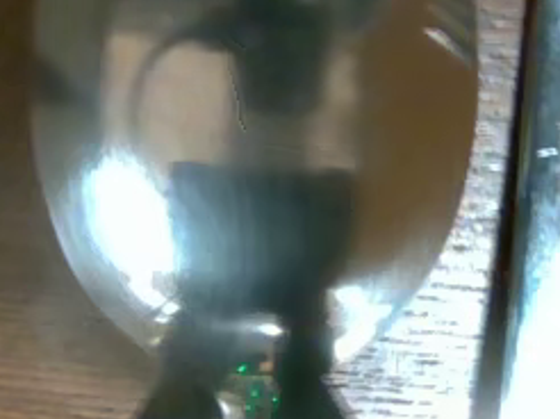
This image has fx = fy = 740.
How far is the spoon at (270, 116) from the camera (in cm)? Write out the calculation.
Actual size: about 4.7 cm
Edge pixels: (35, 116), (474, 116)
Size in the image = 474 - 35 = 439 px
Depth = focal length * actual size / size in the image = 740 * 4.7 / 439 = 7.9 cm
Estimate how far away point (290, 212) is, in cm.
8.1
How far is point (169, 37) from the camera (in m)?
0.074
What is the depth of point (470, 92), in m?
0.077
